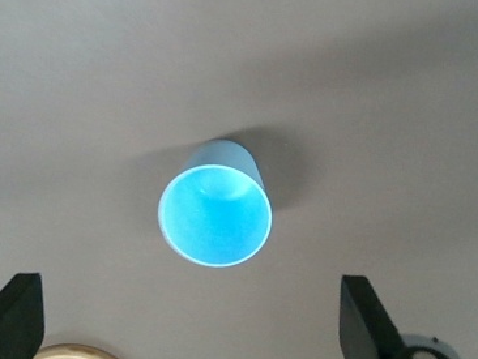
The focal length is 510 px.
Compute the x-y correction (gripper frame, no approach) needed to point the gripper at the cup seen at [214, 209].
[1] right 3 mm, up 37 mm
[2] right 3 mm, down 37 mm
[2]
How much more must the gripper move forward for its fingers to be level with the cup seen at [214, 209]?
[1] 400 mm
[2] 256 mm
[2]
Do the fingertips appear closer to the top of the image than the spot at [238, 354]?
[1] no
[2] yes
[2]
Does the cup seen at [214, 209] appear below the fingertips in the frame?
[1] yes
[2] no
[2]
